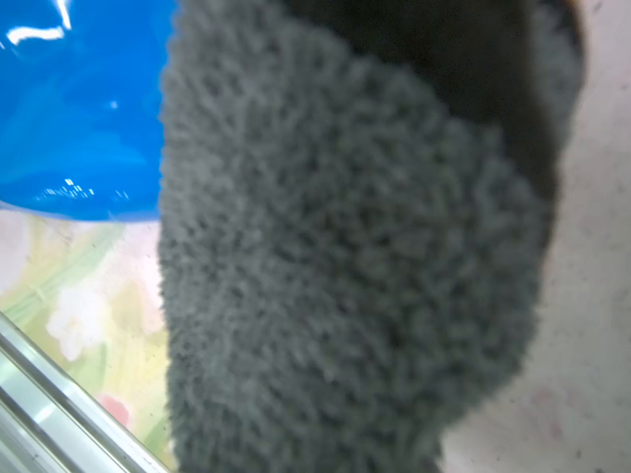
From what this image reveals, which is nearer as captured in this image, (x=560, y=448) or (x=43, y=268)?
(x=560, y=448)

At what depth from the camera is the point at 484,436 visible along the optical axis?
0.13m

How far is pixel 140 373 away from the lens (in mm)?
152

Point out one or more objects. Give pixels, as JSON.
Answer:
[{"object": "cloth", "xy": [328, 245]}]

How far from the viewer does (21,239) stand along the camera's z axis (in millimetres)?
162

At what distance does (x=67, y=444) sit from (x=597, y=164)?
0.32m

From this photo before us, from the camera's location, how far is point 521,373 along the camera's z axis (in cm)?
12.6

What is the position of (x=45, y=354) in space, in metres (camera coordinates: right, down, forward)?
(-0.180, 0.073, 0.161)

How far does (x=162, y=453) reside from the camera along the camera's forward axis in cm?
15.1

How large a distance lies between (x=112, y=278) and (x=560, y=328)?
232mm

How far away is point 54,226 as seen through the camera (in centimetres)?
15.8

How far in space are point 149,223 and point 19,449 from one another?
0.17 metres

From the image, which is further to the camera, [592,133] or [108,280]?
[108,280]

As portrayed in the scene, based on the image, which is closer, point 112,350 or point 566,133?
point 566,133

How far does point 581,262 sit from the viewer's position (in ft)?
0.40

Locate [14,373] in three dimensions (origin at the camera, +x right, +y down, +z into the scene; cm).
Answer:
(-20.6, 8.7, 16.5)

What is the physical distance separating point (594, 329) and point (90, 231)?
263 millimetres

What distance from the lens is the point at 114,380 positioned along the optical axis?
0.507 feet
